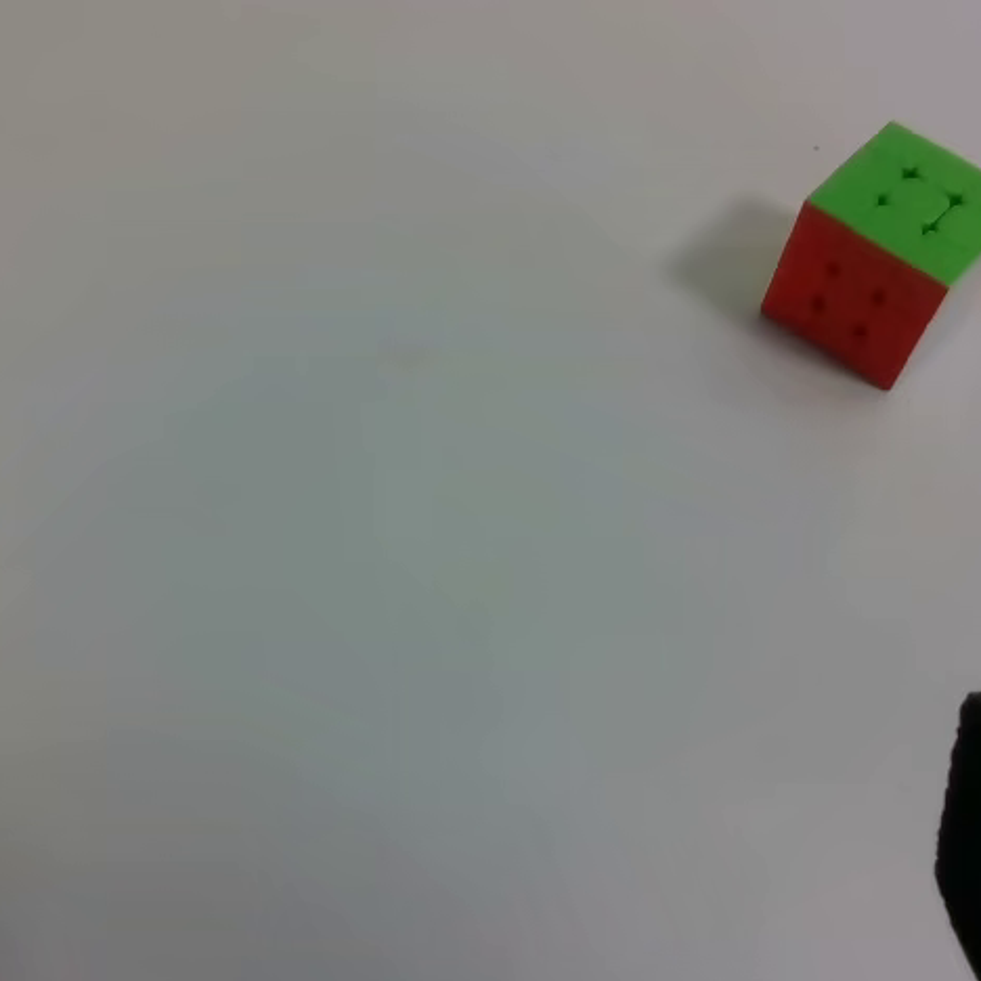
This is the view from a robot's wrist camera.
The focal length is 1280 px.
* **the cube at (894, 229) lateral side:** Right.
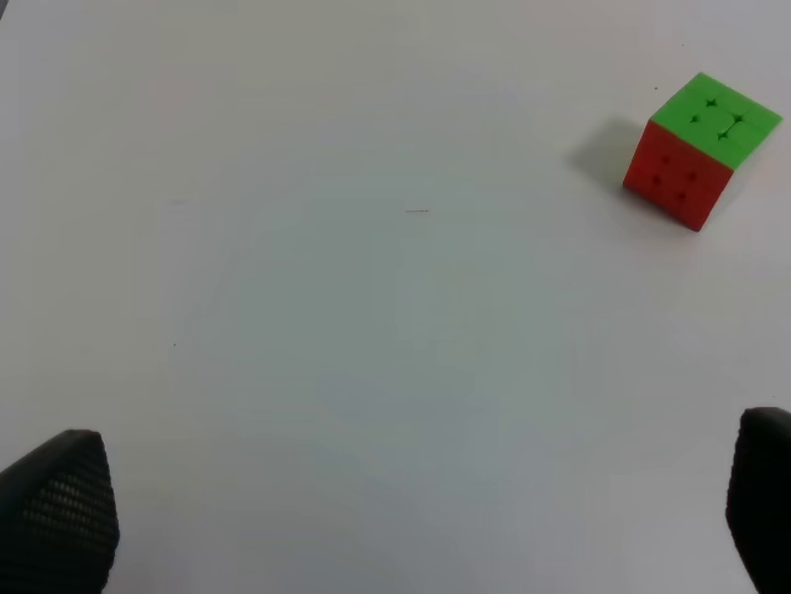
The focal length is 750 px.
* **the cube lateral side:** Right.
